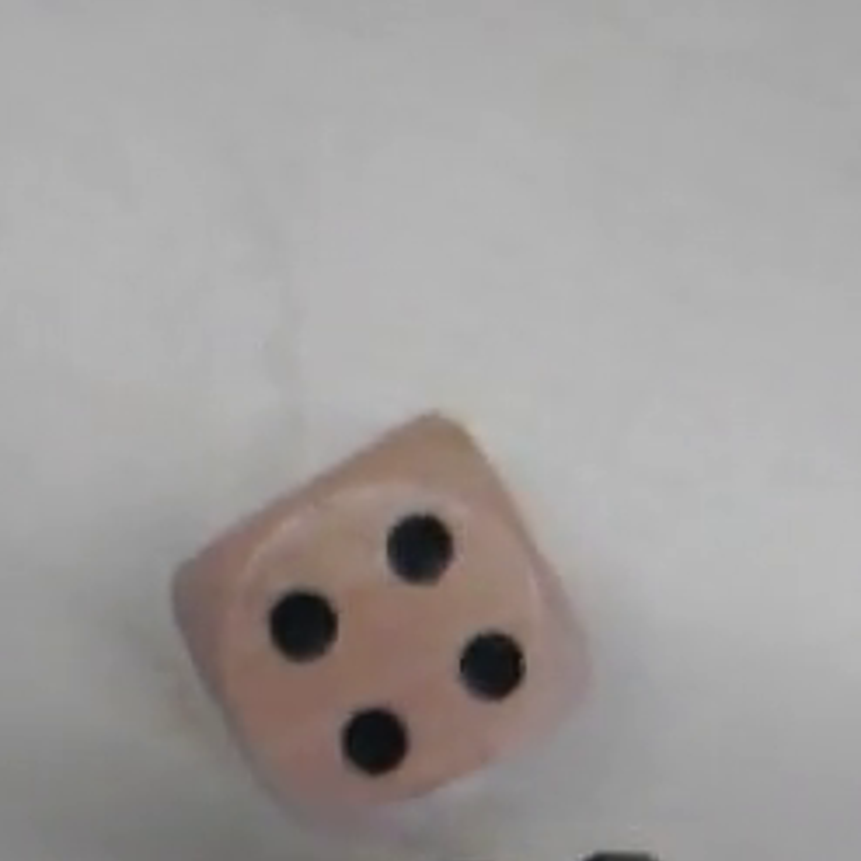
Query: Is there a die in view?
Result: yes
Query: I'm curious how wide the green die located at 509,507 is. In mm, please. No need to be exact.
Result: not in frame
